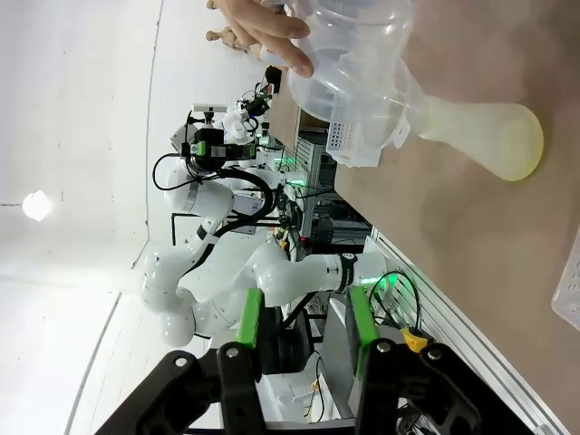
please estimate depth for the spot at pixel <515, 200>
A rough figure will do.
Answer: 0.4 m
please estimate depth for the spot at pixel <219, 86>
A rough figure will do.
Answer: 4.1 m
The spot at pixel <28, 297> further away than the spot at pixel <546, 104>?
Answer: yep
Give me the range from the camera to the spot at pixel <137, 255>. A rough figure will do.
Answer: 4.6 m
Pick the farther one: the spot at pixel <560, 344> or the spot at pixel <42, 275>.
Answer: the spot at pixel <42, 275>
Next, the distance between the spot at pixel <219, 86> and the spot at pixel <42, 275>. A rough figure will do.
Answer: 3.6 m
